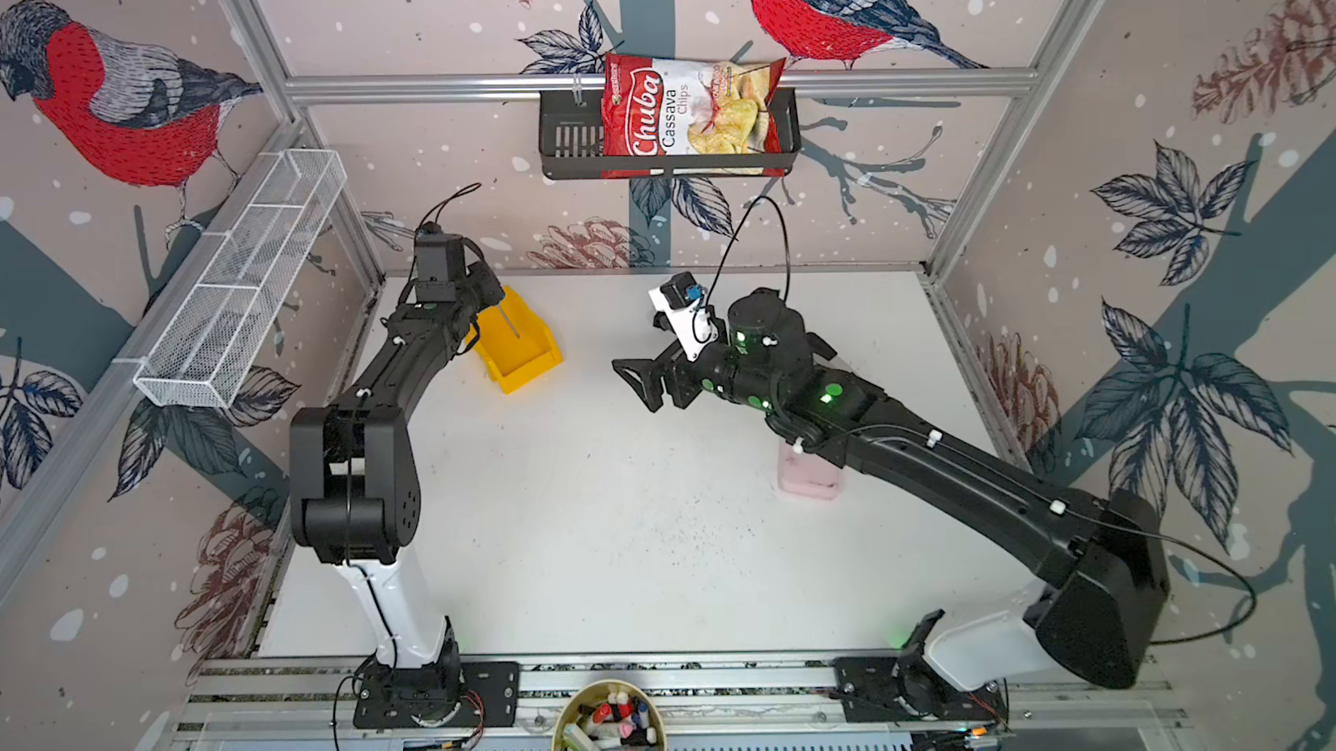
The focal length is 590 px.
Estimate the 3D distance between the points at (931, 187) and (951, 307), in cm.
26.6
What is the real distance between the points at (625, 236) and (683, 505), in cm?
56.4
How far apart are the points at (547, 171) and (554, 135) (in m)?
0.068
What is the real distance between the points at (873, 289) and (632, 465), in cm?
63.4
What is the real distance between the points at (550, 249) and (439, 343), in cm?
60.6
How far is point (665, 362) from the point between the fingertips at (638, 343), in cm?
9.7
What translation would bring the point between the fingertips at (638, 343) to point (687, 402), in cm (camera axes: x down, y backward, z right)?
6.5, 6.9, 5.4
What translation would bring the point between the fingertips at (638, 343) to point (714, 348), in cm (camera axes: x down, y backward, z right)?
0.2, 8.5, 8.2
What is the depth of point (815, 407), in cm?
55.4
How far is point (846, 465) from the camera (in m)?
0.546
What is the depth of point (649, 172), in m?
0.921
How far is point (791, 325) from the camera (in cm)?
54.9
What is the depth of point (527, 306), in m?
1.090
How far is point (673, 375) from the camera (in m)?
0.640
